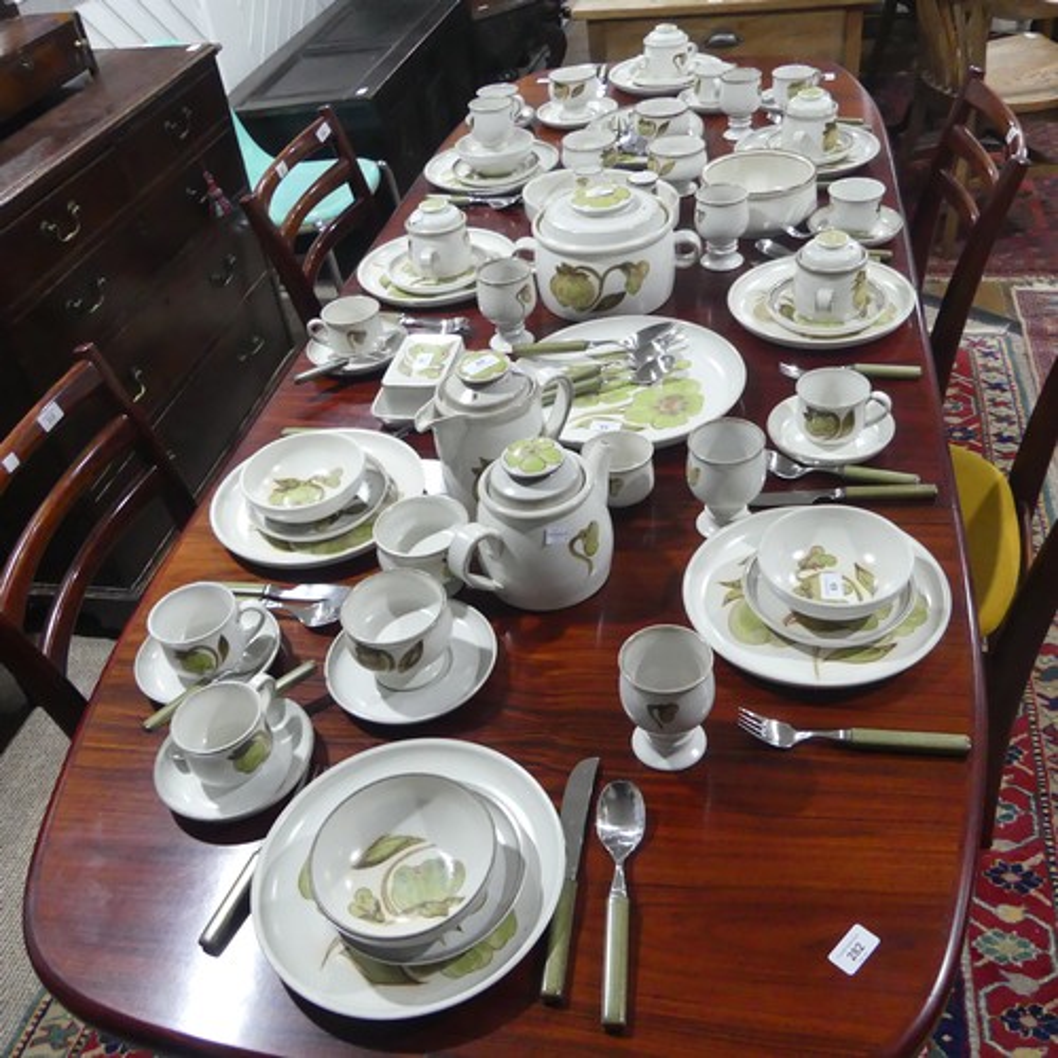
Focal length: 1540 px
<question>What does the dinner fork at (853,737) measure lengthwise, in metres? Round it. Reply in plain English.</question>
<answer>The span of the dinner fork at (853,737) along its longest direction is 0.2 metres.</answer>
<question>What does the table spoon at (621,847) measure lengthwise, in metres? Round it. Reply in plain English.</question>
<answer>The span of the table spoon at (621,847) along its longest direction is 0.2 metres.</answer>
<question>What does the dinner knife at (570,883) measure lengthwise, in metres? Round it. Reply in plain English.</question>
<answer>The span of the dinner knife at (570,883) along its longest direction is 0.2 metres.</answer>
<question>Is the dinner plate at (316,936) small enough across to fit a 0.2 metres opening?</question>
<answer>nope</answer>
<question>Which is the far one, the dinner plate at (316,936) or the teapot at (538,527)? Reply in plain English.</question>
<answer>Comparing the dinner plate at (316,936) with the teapot at (538,527), the object at greater depth is the teapot.</answer>
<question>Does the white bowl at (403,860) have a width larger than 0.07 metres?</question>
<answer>yep</answer>
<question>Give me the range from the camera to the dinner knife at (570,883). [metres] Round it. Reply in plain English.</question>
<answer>The distance between the camera and the dinner knife at (570,883) comes out to 1.2 metres.</answer>
